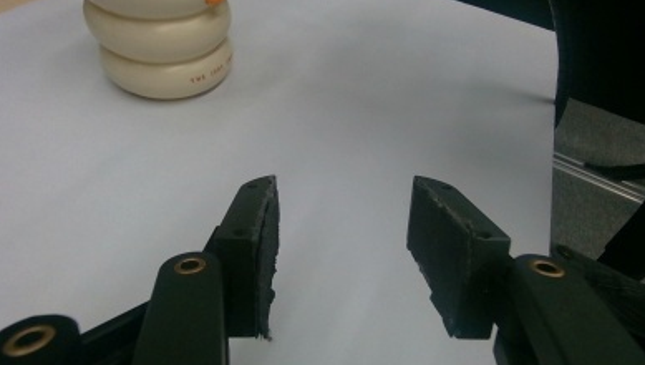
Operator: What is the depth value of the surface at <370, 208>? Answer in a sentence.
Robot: Seen from the camera, the surface at <370, 208> lies at a depth of 0.248 m.
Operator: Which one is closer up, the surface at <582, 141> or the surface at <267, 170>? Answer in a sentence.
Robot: For the surface at <582, 141> versus the surface at <267, 170>, closer to the camera is the surface at <267, 170>.
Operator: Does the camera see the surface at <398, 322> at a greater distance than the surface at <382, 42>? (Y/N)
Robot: N
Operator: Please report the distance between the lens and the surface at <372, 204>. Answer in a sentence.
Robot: In this image, the depth of the surface at <372, 204> is roughly 0.250 m.
